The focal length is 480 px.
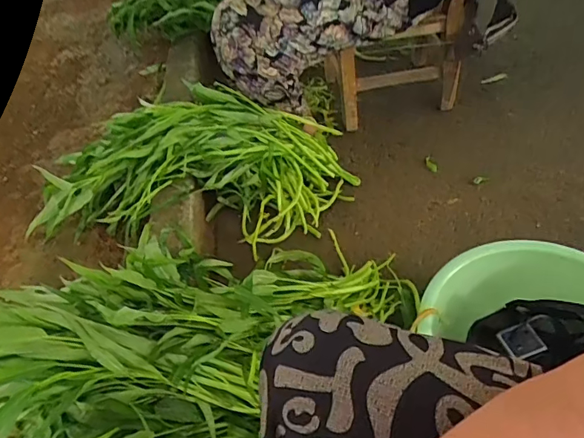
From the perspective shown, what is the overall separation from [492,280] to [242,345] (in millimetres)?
453

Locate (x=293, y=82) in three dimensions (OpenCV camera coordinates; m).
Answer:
(0.004, -0.304, 1.076)

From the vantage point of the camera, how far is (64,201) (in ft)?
3.628

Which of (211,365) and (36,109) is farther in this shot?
(36,109)

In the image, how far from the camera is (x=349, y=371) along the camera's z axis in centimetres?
34.4

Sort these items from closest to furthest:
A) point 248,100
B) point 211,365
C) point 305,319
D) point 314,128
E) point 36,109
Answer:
1. point 305,319
2. point 211,365
3. point 248,100
4. point 314,128
5. point 36,109

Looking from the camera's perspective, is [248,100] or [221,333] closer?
[221,333]

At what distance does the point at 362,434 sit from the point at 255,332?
436mm

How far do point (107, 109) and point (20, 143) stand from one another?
272 mm

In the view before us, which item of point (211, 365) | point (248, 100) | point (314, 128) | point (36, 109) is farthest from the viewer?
point (36, 109)

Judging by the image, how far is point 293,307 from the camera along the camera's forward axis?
2.710 ft

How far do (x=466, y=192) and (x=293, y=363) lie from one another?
36.01 inches

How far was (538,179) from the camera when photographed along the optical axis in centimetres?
111.3

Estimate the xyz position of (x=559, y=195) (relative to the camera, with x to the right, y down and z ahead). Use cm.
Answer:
(61.3, -5.3, 110.6)

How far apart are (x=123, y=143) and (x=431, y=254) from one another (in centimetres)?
71.0

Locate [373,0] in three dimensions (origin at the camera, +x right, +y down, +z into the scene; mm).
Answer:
(182, -492, 1085)

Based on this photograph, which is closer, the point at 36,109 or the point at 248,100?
the point at 248,100

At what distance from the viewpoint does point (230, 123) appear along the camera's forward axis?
3.448ft

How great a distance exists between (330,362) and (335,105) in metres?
1.340

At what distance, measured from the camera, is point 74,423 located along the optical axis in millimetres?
597

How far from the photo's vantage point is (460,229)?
108.9 centimetres

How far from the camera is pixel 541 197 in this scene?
110.2cm

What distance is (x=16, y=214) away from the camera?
1253mm
